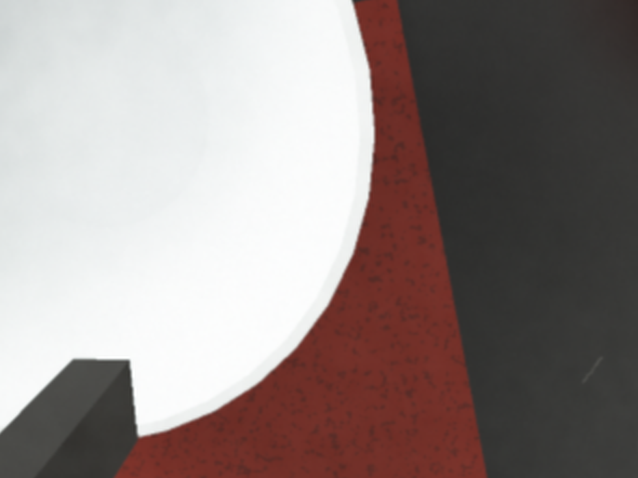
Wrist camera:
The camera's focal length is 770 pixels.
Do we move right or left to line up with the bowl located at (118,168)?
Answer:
left
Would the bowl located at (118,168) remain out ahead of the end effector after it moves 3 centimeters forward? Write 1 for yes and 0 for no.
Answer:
1
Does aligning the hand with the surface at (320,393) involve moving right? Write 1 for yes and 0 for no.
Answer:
0
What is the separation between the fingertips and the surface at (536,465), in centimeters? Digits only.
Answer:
10.9
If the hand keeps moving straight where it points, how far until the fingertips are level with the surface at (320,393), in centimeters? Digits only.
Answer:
7.8
